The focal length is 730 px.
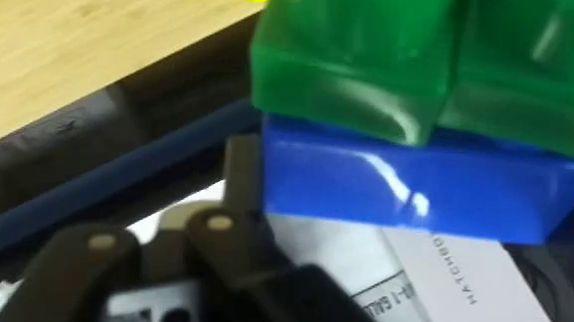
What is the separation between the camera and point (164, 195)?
21.01 inches

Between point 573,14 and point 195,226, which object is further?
point 195,226

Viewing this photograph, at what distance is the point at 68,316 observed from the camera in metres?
0.098

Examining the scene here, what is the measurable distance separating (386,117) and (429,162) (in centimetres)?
1.6

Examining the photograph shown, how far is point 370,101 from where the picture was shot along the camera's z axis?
11.6 cm

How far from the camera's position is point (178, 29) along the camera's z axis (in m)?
0.440

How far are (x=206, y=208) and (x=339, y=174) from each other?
0.025m

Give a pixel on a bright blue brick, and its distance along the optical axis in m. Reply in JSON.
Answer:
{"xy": [402, 183], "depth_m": 0.136}

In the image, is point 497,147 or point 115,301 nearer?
point 115,301

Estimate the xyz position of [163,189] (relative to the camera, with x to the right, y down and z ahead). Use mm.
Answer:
(-90, 20, 537)

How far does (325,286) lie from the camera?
99 millimetres

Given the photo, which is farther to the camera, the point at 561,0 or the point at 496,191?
the point at 496,191

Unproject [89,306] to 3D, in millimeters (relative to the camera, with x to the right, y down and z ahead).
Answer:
(-27, 20, 101)

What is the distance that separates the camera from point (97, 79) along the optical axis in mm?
443

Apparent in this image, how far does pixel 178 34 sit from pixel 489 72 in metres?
0.353

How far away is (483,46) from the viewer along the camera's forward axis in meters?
0.112

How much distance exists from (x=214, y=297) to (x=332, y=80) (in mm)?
39

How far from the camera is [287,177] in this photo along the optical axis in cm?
13.6
